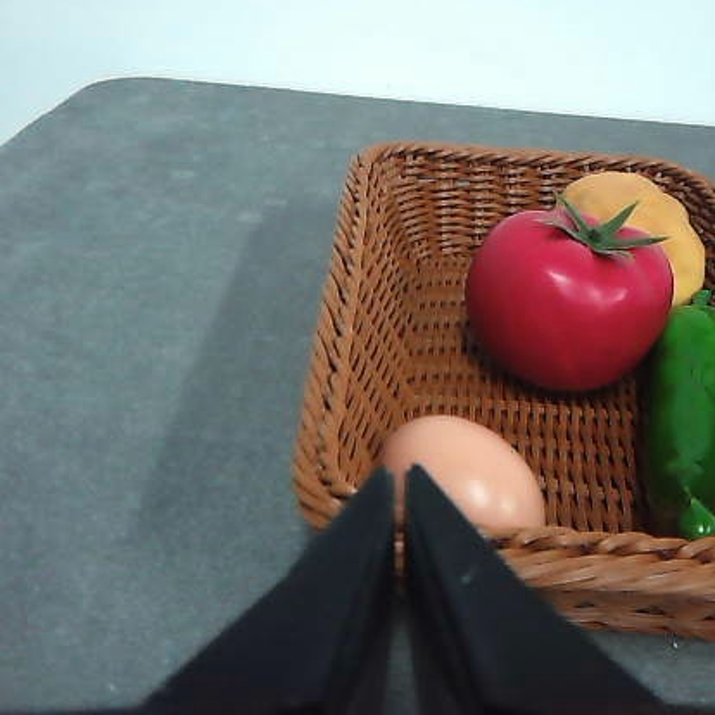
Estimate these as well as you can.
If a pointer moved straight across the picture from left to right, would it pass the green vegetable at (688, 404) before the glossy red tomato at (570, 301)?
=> no
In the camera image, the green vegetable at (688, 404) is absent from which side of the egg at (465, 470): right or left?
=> left
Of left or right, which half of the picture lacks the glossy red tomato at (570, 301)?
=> left
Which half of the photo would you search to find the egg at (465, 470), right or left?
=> right
